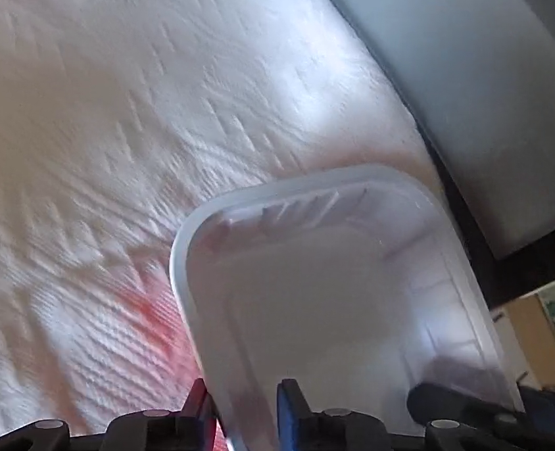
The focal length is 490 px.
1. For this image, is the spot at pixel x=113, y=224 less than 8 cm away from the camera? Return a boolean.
false
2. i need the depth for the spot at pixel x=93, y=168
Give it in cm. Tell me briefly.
19.5 cm from the camera.
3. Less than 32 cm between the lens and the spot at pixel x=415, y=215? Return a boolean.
true
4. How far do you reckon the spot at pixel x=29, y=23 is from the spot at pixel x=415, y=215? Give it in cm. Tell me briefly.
approx 20.7 cm
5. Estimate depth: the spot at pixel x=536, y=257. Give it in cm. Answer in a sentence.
The camera is 19.3 cm from the spot at pixel x=536, y=257.
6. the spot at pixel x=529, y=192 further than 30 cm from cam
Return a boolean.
false
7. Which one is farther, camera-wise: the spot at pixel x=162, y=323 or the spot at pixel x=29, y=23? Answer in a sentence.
The spot at pixel x=29, y=23 sits farther back.
